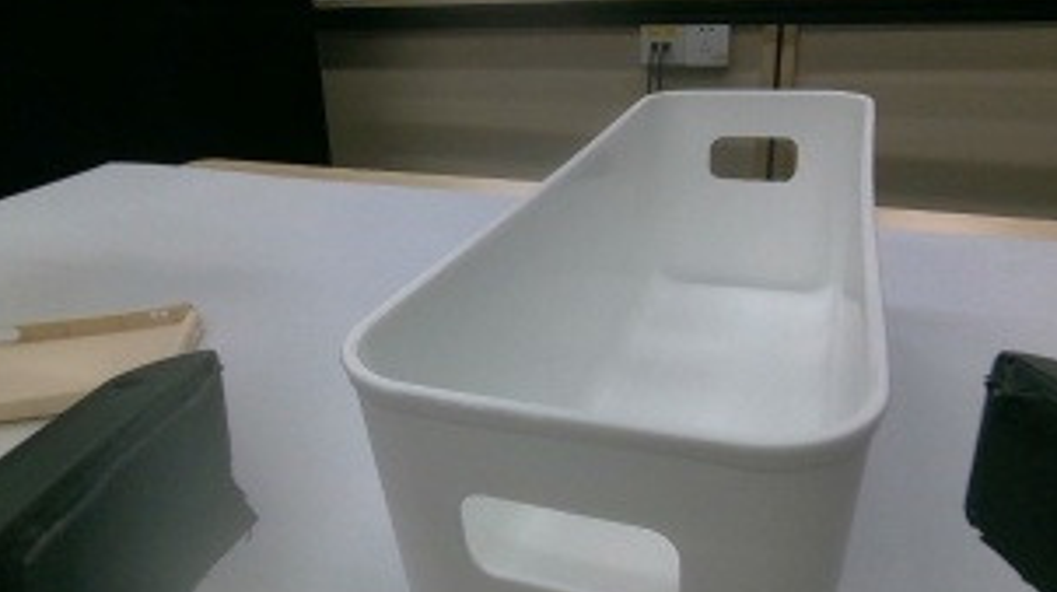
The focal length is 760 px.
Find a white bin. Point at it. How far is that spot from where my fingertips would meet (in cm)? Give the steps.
Where the fingertips would meet: pixel (587, 368), depth ≈ 11.2 cm
White bin: pixel (617, 376), depth ≈ 31.2 cm
Forward = object depth − fingertip depth = 31.2 − 11.2 = 20.0 cm
Right of the fingertips ≈ 2.8 cm
Down from the fingertips ≈ 1.5 cm
Straight-line distance = √(forward² + right² + down²) = √(20.0² + 2.8² + 1.5²) = 20.3 cm
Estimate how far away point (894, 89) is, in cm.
139.6
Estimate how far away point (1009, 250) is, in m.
0.40
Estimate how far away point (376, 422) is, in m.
0.14
